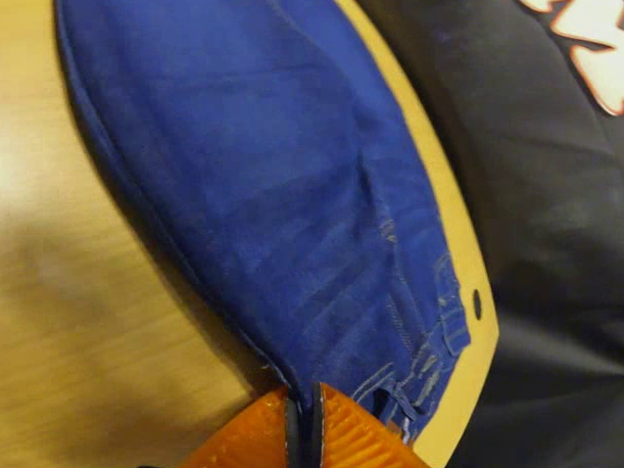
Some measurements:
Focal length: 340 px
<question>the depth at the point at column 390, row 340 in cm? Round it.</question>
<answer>22 cm.</answer>
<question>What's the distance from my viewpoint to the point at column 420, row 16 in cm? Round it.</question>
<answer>50 cm.</answer>
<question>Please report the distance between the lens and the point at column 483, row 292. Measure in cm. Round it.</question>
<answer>57 cm.</answer>
